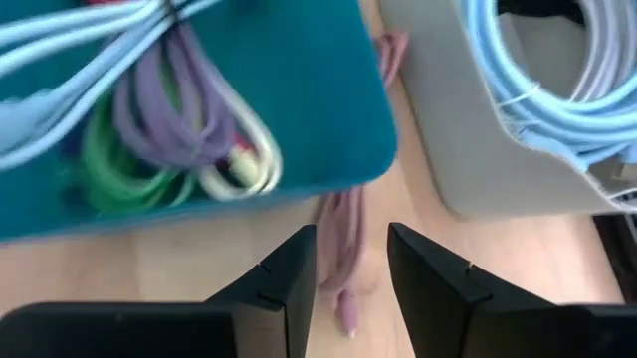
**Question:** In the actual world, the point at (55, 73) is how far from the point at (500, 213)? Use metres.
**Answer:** About 0.222 m

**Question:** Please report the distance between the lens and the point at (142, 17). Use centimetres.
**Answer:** About 11.1 cm

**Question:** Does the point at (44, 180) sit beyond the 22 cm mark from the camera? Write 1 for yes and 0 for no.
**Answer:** 0

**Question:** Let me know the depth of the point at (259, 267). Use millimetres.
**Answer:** About 71 mm

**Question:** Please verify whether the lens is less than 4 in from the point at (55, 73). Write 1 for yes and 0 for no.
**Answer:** 0

